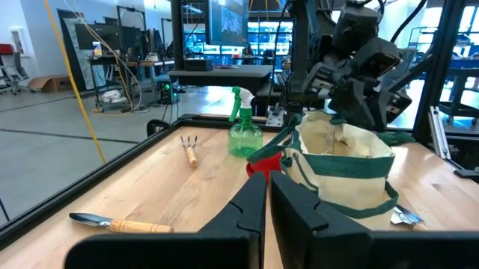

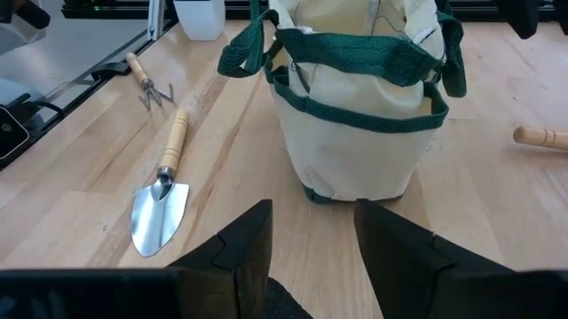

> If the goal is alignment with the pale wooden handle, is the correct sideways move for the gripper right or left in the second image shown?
Left.
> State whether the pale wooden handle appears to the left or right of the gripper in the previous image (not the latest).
Left.
